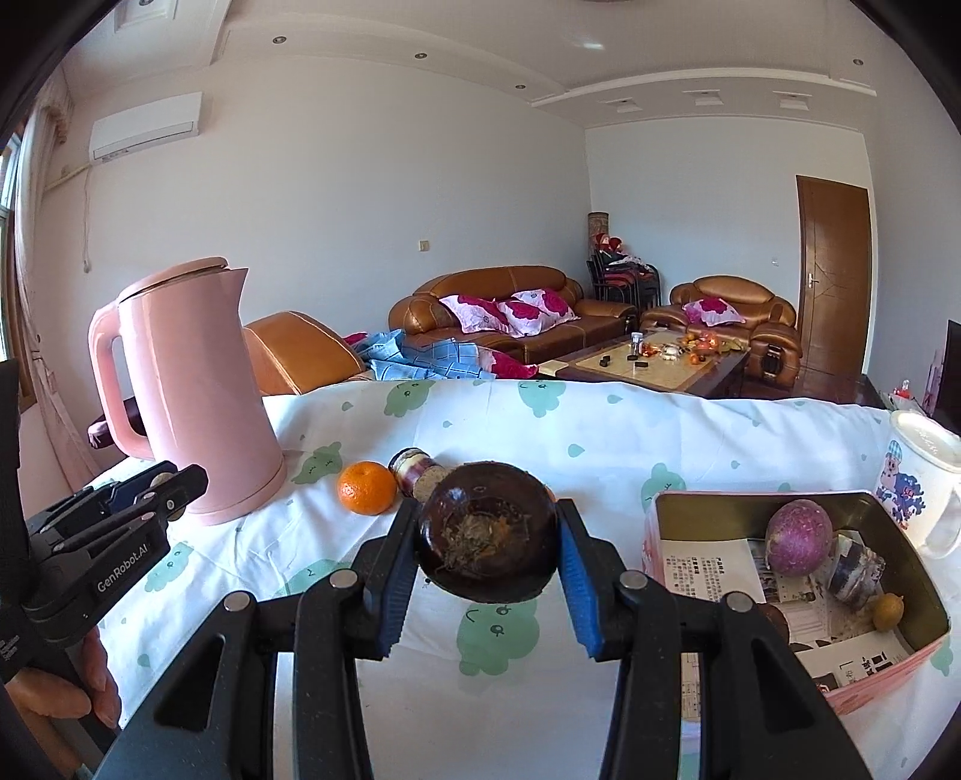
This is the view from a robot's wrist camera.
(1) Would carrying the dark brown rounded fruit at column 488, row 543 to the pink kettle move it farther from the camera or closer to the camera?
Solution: farther
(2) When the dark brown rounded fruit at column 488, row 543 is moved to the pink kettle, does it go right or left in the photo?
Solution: left
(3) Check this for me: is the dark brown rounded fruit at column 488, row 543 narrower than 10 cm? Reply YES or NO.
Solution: YES
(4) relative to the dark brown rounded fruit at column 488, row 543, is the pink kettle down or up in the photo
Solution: up
